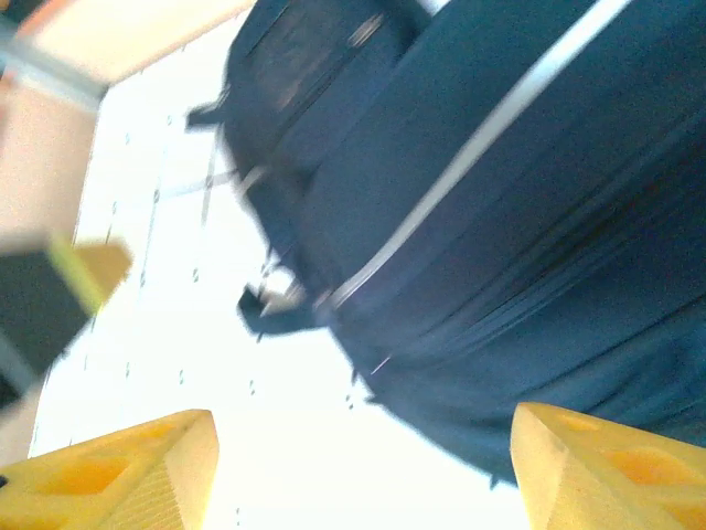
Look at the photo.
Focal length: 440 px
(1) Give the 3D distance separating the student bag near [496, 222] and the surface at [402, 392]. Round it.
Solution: 10 centimeters
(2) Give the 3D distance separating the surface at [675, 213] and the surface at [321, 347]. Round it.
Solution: 24 centimeters
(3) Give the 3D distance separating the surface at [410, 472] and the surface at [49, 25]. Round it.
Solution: 71 centimeters
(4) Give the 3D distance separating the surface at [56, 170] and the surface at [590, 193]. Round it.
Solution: 76 centimeters
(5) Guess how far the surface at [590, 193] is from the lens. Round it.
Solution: 15 centimeters
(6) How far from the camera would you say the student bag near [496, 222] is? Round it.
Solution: 17 centimeters
